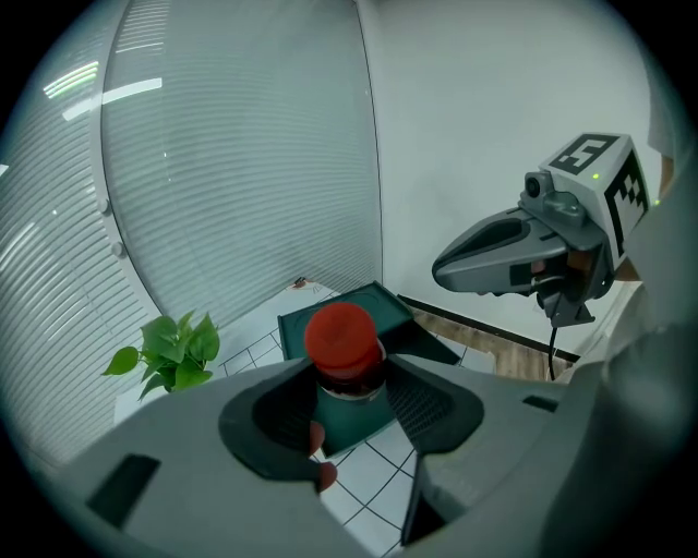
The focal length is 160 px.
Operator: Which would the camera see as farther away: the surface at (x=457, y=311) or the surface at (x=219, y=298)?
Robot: The surface at (x=457, y=311).
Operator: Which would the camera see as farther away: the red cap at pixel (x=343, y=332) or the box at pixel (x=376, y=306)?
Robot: The box.
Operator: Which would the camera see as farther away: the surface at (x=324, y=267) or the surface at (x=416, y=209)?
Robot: The surface at (x=416, y=209).
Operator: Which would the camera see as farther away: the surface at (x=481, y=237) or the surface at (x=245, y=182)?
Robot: The surface at (x=245, y=182).
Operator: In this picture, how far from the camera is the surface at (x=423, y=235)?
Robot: About 90.9 centimetres.
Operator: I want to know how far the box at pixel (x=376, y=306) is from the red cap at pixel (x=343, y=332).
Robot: About 28.8 centimetres.
